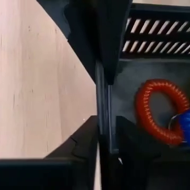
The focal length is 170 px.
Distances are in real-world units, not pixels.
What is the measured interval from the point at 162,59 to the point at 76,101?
0.120 meters

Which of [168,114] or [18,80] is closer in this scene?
[168,114]

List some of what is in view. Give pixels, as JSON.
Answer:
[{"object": "slotted black basket", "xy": [106, 126]}]

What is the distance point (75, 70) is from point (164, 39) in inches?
5.06

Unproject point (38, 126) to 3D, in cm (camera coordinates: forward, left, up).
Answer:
(22.3, 7.4, -4.0)

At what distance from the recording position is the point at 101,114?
9.5 cm

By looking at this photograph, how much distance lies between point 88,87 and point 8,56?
11.9cm

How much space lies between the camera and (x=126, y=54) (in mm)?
166

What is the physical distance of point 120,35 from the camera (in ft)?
0.281

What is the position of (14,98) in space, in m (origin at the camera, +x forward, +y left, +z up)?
(0.226, 0.106, -0.005)

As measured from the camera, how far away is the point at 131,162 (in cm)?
8.1

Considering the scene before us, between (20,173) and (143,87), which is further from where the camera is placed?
(143,87)

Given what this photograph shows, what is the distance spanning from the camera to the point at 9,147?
8.43 inches

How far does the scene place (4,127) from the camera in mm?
218

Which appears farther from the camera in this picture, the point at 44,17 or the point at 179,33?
the point at 44,17

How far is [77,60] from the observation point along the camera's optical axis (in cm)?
24.6

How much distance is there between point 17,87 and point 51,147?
0.093 meters

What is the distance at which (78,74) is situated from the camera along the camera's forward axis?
0.795 feet
